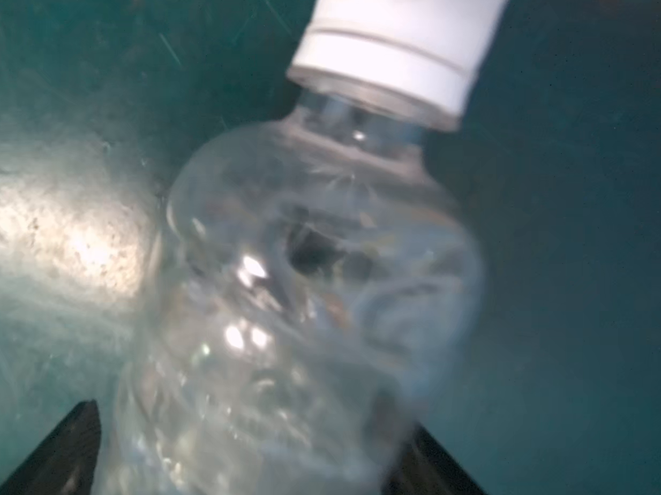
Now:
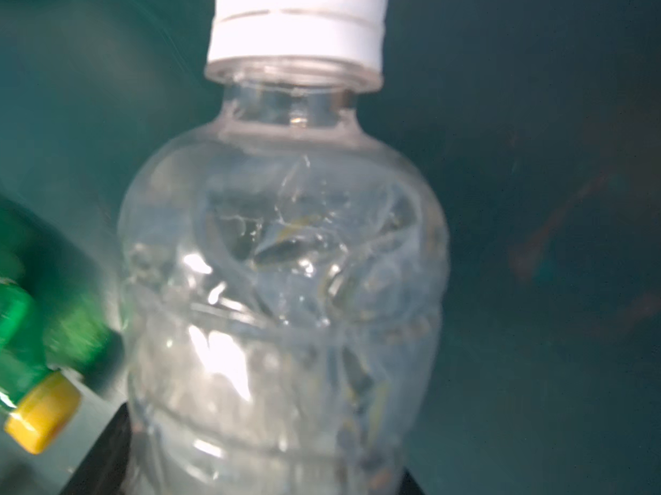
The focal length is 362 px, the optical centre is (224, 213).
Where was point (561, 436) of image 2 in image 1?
[599, 249]
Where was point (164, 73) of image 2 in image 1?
out of view
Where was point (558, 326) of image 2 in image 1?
[640, 84]
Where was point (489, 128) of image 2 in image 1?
out of view
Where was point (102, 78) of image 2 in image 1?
out of view
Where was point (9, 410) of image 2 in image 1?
out of view
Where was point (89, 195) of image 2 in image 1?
out of view
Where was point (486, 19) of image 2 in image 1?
out of view
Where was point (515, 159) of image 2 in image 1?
out of view
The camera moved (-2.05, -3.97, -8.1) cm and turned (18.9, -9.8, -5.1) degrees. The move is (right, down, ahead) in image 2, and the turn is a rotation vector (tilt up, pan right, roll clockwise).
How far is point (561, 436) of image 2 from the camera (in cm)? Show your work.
In image 1: (599, 249)
Lens distortion: small, but non-square pixels can throw off triangulation
Depth ≈ 15.9 cm
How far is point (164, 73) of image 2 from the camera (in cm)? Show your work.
In image 1: out of view, so can't triangulate
Depth ≈ 20.1 cm
